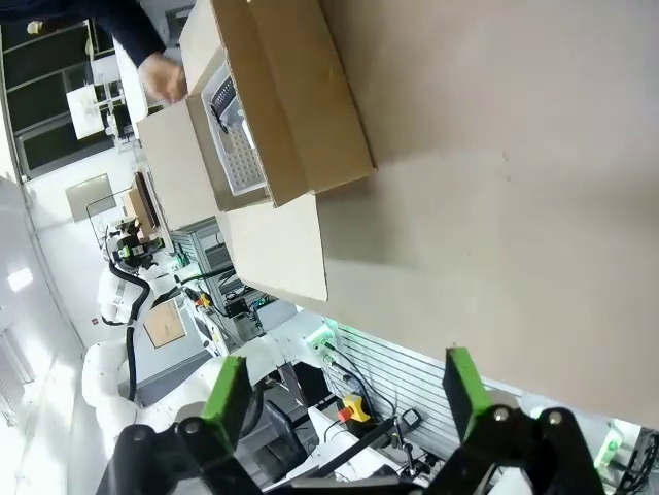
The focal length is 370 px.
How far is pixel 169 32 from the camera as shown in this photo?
7.192ft

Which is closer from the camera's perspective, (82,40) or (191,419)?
(191,419)

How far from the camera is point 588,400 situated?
12.69 inches

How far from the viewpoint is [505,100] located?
288 millimetres

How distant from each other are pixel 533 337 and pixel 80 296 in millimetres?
5644

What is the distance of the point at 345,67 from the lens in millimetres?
427

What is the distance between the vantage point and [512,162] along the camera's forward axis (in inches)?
12.17

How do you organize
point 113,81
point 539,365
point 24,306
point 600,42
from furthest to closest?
point 113,81, point 24,306, point 539,365, point 600,42

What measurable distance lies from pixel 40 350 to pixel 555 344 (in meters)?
4.444

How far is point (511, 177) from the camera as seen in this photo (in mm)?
317

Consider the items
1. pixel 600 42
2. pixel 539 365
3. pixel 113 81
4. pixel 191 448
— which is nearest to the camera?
pixel 191 448

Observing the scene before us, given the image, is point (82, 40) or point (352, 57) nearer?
point (352, 57)

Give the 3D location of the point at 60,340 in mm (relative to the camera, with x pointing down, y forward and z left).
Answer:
(1069, 3779, 3432)

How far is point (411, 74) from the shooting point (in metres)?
0.357

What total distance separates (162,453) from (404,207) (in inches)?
16.05

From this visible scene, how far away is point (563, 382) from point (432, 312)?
0.656 feet

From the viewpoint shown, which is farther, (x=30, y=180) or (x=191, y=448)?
(x=30, y=180)

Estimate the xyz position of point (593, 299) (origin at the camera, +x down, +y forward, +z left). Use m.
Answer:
(0.040, 0.288, -0.249)

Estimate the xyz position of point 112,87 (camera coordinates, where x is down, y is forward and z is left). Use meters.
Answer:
(-2.169, 3.854, 2.781)

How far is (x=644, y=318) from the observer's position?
246 mm

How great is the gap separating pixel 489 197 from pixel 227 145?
1.680 ft

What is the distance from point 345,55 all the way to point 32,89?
249.28 inches

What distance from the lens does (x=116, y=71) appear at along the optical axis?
11.974ft
